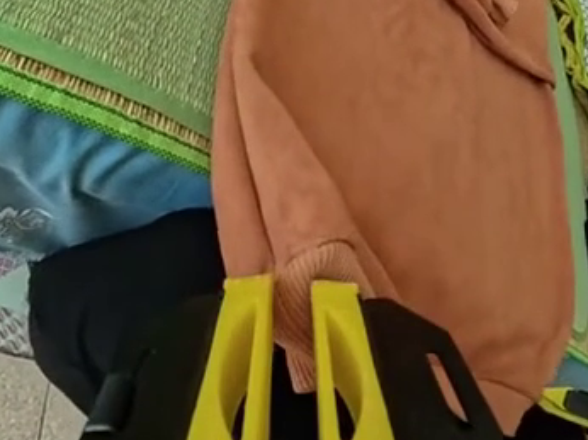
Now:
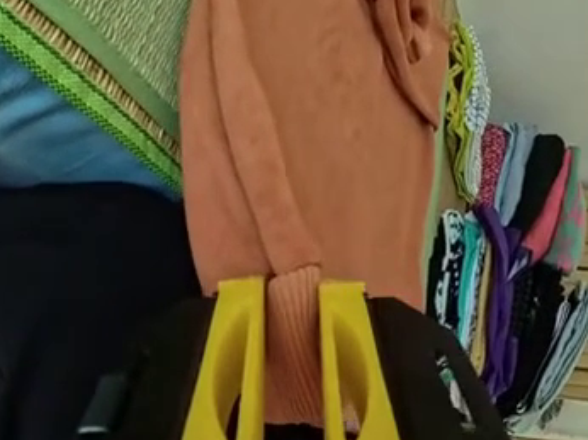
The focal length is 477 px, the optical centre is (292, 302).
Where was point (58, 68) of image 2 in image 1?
[117, 121]
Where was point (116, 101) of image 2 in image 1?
[176, 135]
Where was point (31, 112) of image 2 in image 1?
[113, 162]
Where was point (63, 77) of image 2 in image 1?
[123, 127]
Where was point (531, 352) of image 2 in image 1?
out of view
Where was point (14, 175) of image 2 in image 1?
[128, 217]
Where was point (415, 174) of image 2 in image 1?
[541, 136]
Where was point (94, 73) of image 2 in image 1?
[150, 118]
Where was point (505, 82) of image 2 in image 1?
out of view
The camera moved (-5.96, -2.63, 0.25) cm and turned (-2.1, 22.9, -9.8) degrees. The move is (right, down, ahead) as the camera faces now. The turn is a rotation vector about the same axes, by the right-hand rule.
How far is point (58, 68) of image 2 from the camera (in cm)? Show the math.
Match in image 1: (117, 121)
Lens distortion: too large to triangulate
Depth ≈ 18.6 cm
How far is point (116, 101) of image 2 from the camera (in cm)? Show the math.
Match in image 1: (176, 135)
Lens distortion: too large to triangulate
Depth ≈ 21.8 cm
